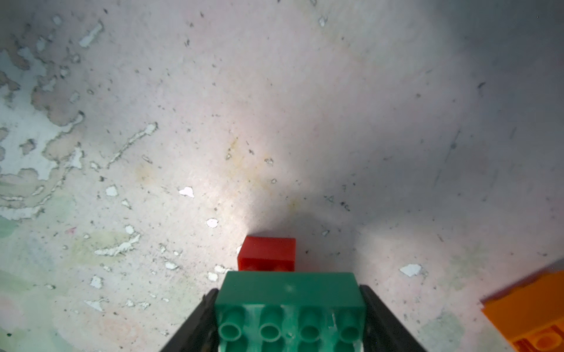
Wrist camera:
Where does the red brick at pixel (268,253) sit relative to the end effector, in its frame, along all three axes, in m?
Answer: 0.010 meters to the left, 0.004 meters up and 0.021 meters forward, gripper frame.
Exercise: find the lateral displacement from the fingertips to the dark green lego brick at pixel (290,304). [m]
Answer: Roughly 0.002 meters to the right for the dark green lego brick at pixel (290,304).
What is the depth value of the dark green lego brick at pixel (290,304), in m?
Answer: Maybe 0.076 meters.
